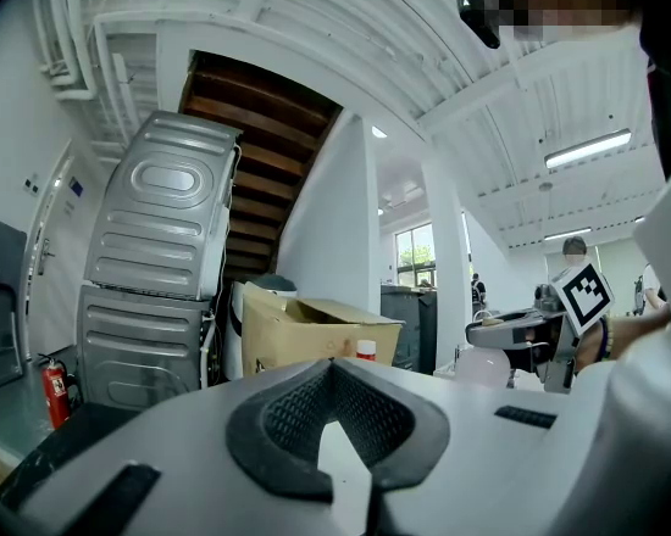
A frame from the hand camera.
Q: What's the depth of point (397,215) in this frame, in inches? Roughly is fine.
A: About 182 inches
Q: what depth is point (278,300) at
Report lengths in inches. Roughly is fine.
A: About 39 inches
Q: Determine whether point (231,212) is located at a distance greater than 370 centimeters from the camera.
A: Nope
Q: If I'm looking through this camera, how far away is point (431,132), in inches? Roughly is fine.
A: About 58 inches
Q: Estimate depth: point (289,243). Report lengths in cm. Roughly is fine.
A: About 225 centimeters
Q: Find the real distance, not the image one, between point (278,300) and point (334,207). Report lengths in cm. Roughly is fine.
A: About 88 centimeters
